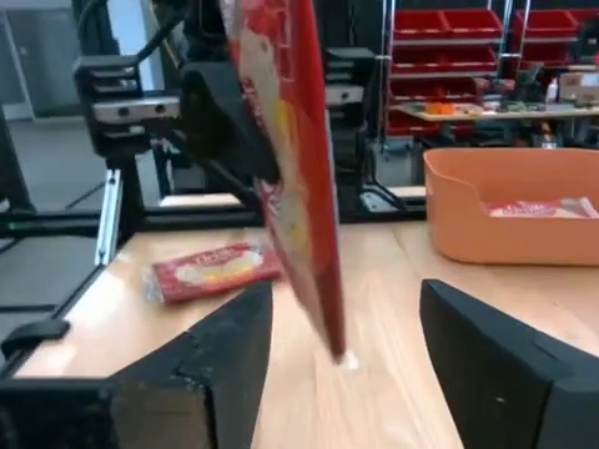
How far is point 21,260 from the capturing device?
244.0 centimetres

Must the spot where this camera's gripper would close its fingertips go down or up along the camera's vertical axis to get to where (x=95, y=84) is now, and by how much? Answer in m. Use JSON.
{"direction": "up", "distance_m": 0.101}

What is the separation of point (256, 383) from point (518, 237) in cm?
48.7

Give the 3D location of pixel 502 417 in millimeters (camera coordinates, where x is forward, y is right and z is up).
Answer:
(69, 35, -33)

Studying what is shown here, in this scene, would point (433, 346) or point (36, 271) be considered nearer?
point (433, 346)

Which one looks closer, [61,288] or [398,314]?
[398,314]

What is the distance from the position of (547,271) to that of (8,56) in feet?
17.816

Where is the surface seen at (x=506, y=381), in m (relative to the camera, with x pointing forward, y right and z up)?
(0.067, 0.035, -0.027)

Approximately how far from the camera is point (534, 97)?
3.080 metres

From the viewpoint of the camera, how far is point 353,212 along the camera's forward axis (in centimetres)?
66.5

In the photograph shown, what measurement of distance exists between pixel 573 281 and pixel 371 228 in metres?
0.280

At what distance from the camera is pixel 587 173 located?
59.1cm

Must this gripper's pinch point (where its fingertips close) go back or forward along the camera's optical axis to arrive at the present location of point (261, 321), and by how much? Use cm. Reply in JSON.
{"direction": "back", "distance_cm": 2.1}

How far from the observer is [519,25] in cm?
397.5

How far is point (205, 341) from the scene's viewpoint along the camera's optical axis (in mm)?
70

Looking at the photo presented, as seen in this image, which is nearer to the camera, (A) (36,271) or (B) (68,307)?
(B) (68,307)

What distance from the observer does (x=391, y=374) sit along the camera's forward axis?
34.9 centimetres

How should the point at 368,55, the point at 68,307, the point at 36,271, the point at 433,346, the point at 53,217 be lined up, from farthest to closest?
the point at 36,271, the point at 53,217, the point at 68,307, the point at 368,55, the point at 433,346

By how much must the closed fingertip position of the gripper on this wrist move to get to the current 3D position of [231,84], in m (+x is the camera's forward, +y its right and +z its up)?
(0.106, -0.048, 0.093)

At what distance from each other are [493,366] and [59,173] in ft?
13.302

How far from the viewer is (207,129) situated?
0.749 feet

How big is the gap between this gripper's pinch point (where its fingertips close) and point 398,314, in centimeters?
34.3

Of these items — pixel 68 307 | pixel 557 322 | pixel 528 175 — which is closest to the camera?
pixel 557 322

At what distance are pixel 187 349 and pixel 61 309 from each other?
475 millimetres

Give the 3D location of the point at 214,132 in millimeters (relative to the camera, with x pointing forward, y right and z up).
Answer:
(225, -47, 51)

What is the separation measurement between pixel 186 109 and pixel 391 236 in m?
0.444

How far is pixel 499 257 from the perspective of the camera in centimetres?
50.6
